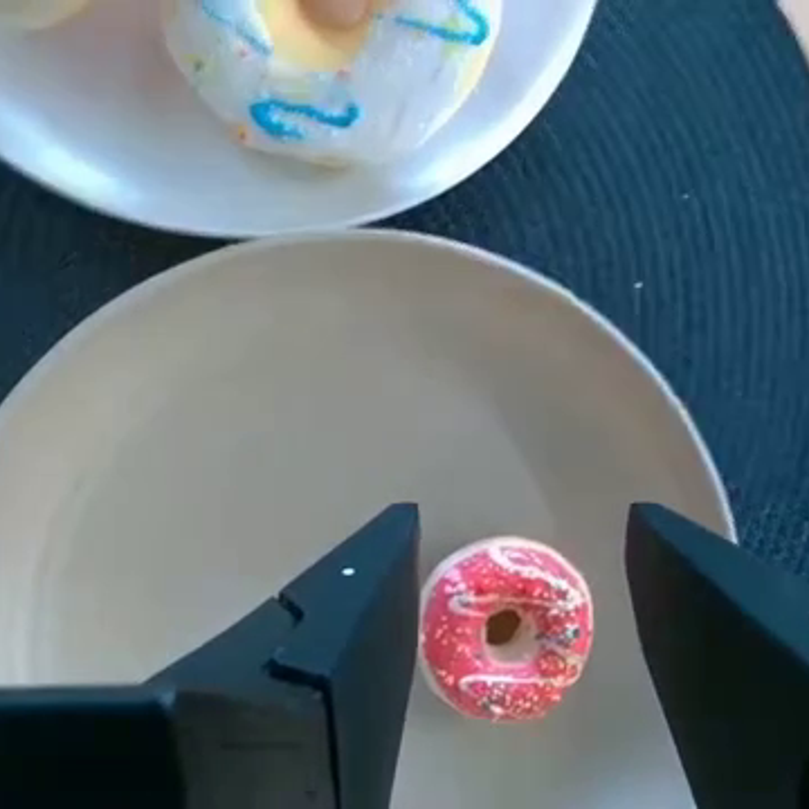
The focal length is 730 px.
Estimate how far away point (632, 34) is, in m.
0.231
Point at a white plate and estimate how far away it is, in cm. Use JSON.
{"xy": [73, 100], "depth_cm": 19.2}
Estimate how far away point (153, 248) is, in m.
0.203
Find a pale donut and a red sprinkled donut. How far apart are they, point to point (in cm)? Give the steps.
Pale donut: pixel (326, 93), depth: about 18.0 cm
Red sprinkled donut: pixel (506, 605), depth: about 19.5 cm
Offset across the image: about 13.9 cm
Depth offset = 19.5 - 18.0 = 1.5 cm
Total distance = sqrt(offset across the image^2 + depth offset^2) = sqrt(13.9^2 + 1.5^2) = 14.0 cm
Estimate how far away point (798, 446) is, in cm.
23.5
